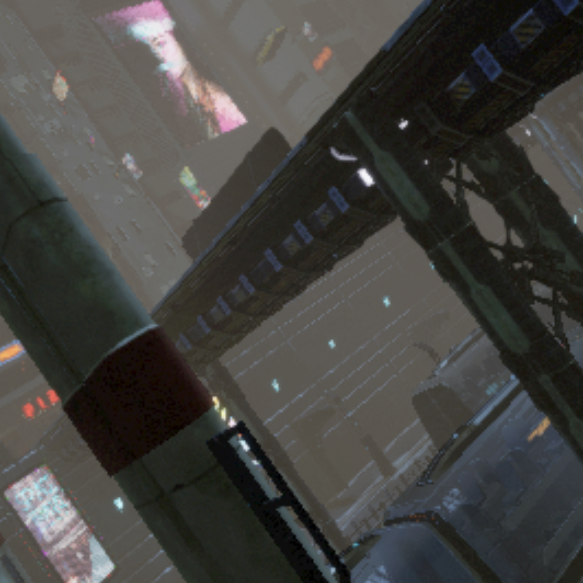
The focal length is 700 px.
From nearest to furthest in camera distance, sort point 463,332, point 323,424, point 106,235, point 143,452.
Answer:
point 143,452, point 323,424, point 463,332, point 106,235

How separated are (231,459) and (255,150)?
1758cm

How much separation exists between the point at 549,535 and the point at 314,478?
26.0m

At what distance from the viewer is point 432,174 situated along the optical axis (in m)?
13.2

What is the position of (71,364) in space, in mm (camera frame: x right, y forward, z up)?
(-2716, 8241, -907)

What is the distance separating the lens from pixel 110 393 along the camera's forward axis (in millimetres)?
7521

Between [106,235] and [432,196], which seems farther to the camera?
[106,235]

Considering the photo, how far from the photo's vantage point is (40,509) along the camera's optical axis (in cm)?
3213

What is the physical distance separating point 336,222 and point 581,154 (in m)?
32.5

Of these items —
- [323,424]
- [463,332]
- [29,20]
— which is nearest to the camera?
[323,424]

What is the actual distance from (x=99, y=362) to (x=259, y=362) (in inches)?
1385

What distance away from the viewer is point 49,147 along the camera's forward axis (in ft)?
183

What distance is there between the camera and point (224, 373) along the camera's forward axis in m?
25.1

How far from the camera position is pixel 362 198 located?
14.5 metres

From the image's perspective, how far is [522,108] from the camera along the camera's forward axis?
42.0 feet

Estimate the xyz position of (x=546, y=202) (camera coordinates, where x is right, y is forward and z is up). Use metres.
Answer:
(4.86, 14.78, 1.65)

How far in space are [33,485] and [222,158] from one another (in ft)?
123

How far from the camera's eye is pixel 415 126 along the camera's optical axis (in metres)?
12.8

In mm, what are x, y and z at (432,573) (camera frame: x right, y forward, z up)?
(2846, 14539, -5867)

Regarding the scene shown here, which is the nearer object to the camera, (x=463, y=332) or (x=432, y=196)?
(x=432, y=196)

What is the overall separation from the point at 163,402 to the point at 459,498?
22.5 m

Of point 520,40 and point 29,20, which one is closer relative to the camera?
point 520,40

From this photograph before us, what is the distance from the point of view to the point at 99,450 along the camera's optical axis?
27.9 ft
